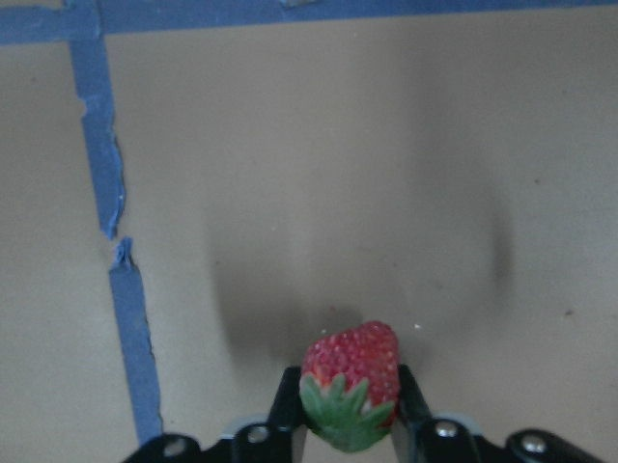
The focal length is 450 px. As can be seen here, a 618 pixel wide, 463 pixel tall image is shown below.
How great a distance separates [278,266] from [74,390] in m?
0.078

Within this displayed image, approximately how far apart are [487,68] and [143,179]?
0.113m

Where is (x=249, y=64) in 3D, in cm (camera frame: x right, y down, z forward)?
(-1.8, -5.1, 13.4)

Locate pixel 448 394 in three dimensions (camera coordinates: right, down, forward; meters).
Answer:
(0.050, 0.059, 0.164)

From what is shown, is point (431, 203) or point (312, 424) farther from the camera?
point (431, 203)

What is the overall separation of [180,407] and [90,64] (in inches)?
4.41

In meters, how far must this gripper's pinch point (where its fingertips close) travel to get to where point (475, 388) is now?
0.049

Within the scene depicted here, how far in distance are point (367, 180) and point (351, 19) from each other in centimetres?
4.9

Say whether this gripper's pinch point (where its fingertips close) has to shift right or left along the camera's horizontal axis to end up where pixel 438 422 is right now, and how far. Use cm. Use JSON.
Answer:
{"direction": "right", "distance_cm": 2.1}

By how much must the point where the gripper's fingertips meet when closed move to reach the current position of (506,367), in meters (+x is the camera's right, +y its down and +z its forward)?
(0.060, -0.009, 0.004)

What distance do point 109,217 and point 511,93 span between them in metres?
0.133

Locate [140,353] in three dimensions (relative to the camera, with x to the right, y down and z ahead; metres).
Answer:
(-0.055, 0.039, 0.147)

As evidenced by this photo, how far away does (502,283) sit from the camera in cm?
15.8

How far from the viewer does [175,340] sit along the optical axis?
0.147m

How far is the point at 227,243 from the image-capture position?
143 mm

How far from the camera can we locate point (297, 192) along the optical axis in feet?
0.469

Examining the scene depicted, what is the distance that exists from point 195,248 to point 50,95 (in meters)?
0.060

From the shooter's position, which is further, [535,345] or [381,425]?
[535,345]

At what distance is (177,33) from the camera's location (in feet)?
0.427

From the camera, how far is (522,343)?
16.4cm

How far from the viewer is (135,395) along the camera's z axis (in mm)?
149

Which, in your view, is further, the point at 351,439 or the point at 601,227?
the point at 601,227

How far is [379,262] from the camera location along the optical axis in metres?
0.151

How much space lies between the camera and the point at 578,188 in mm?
155
